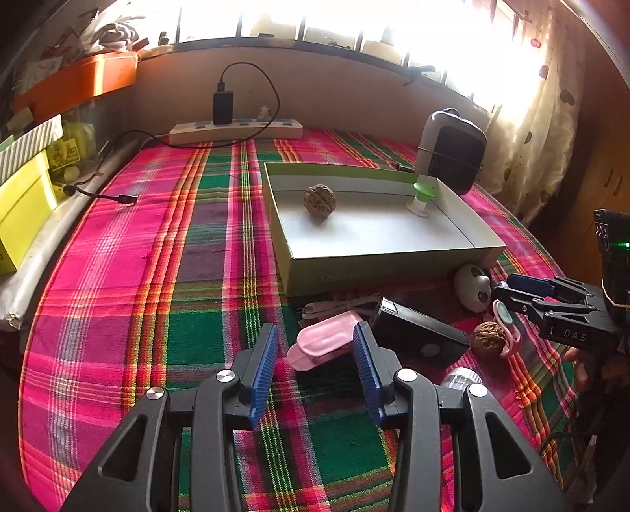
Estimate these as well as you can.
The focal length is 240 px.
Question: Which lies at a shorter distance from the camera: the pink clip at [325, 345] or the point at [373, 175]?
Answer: the pink clip at [325, 345]

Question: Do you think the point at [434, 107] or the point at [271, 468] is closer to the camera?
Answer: the point at [271, 468]

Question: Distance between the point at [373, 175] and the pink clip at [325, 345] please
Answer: 22.7 cm

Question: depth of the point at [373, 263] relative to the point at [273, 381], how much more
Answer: 3.5 cm

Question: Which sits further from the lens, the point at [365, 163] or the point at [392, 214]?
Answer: the point at [365, 163]

